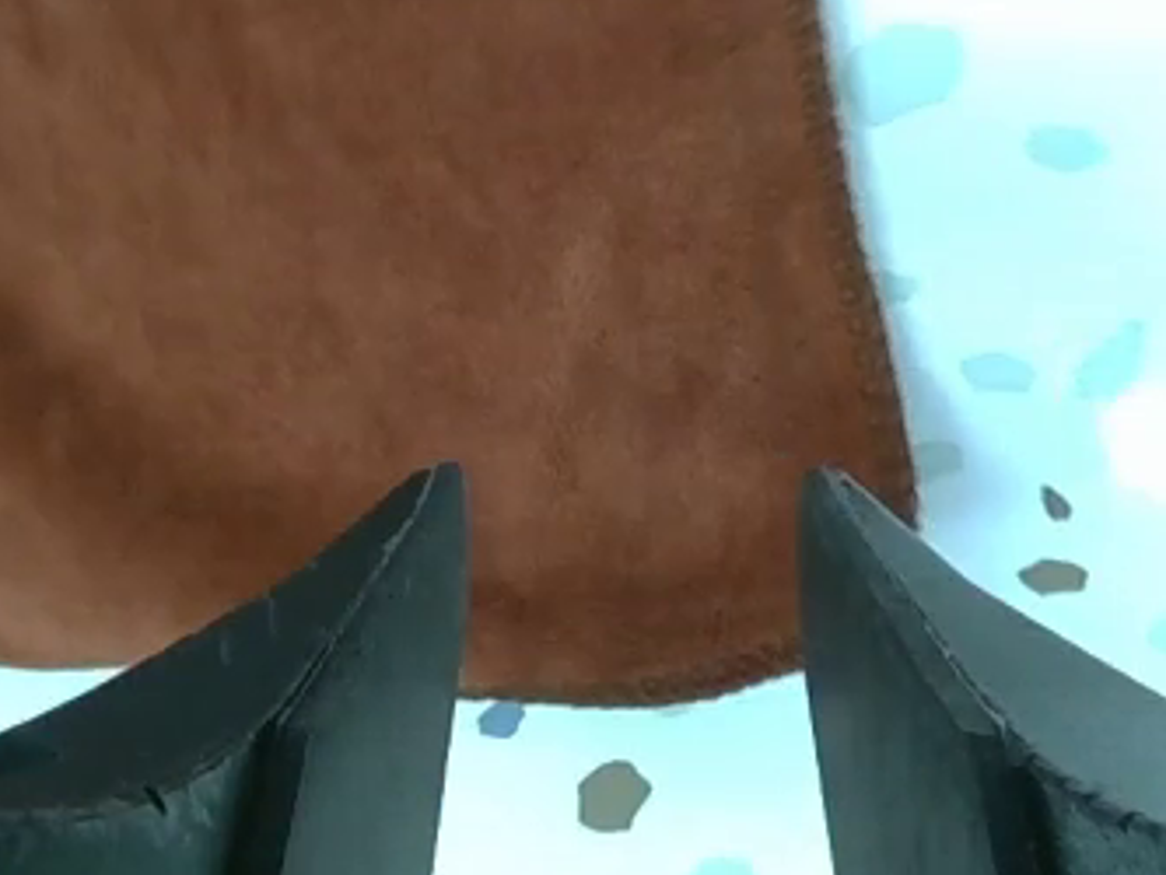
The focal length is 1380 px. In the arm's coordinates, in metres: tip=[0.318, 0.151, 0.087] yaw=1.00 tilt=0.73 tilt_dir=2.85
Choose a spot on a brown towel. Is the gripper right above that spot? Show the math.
Brown towel: pixel (159, 5)
Spot straight below the gripper: (742, 373)
Gap right in the image ≈ -0.099 m
Gap up in the image ≈ 0.058 m
Image right, in the arm's axes = (cos(yaw), sin(yaw)) = (cos(1.00), sin(1.00)) = (0.540, 0.841)
Image up, in the arm's axes = (-sin(yaw), cos(yaw)) = (-0.841, 0.540)
Move = gap right * image right + gap up * image up = -0.099 * (0.540, 0.841) + 0.058 * (-0.841, 0.540) = (-0.102, -0.052) m
New position = tip + move = (0.318, 0.151) + (-0.102, -0.052) = (0.216, 0.099) m
Length of the move = sqrt((-0.102)^2 + (-0.052)^2) = 0.114 m
Lined up (within 0.02 m)? 0.114 >= 0.02, so no
